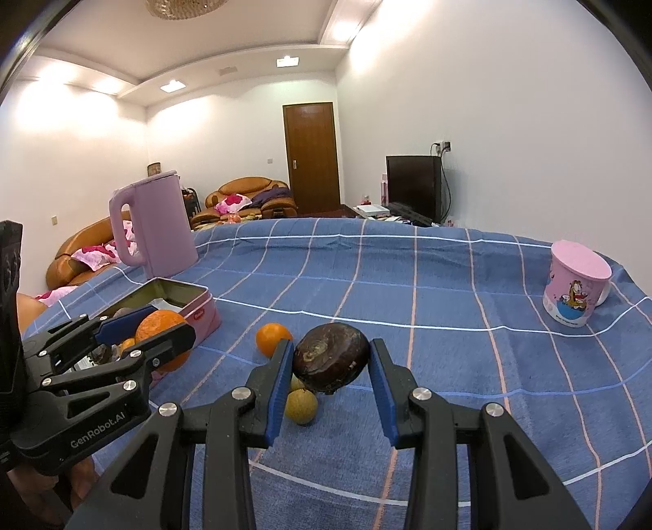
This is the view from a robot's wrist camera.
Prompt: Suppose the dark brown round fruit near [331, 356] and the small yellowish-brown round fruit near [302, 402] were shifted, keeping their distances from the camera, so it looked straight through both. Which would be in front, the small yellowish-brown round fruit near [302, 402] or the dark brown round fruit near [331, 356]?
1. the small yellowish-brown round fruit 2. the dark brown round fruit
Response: 2

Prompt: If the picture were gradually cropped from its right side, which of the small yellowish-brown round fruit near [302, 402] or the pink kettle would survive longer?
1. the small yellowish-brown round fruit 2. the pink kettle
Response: 2

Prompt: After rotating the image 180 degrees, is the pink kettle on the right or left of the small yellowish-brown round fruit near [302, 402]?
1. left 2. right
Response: 2

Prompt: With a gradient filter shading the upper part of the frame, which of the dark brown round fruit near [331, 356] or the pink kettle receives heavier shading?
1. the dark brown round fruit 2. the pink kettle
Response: 2

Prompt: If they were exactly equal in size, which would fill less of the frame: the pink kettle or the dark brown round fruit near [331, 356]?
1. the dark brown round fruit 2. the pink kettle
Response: 2

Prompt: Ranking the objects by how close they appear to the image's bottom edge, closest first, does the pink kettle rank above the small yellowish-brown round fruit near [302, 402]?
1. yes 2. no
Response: 2

